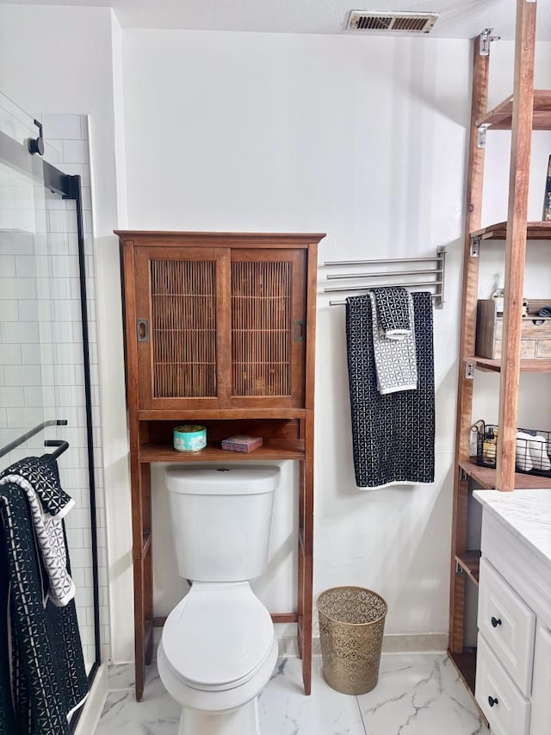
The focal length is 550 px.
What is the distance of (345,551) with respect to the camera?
87.0 inches

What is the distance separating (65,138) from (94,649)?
5.93ft

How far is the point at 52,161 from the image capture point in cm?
184

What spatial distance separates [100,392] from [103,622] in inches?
33.8

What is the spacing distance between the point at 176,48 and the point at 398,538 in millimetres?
2012

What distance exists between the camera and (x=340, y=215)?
206 centimetres

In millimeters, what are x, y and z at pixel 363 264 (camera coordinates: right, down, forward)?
(331, -385, 2078)

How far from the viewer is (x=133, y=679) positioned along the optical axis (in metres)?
2.08

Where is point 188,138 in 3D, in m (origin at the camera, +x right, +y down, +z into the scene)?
(-0.31, -0.82, 1.99)

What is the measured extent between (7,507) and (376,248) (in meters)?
1.51

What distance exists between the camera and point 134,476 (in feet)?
6.22

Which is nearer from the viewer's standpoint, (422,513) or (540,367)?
(540,367)

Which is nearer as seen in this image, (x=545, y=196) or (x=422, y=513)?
(x=545, y=196)

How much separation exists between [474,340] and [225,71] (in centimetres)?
135

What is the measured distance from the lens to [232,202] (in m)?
2.03

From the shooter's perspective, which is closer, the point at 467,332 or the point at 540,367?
the point at 540,367

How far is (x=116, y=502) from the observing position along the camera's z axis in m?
2.03

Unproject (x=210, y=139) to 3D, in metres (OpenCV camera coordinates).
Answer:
(-0.23, -0.82, 1.99)

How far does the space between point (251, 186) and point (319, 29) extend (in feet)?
1.89

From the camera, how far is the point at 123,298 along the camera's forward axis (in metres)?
1.98

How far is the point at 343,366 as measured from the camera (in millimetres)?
2133
